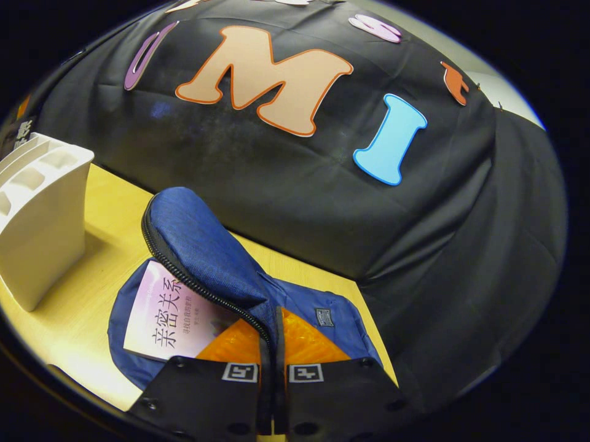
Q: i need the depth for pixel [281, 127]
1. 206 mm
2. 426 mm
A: 2
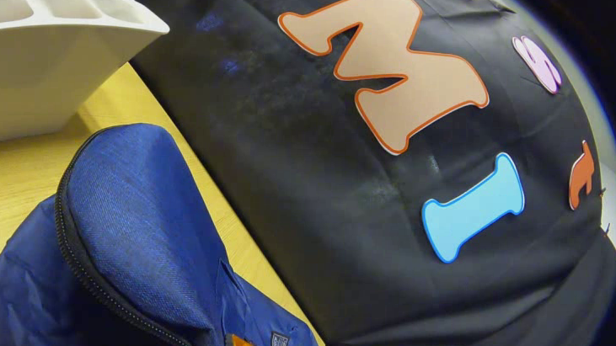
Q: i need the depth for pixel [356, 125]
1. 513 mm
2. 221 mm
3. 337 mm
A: 1
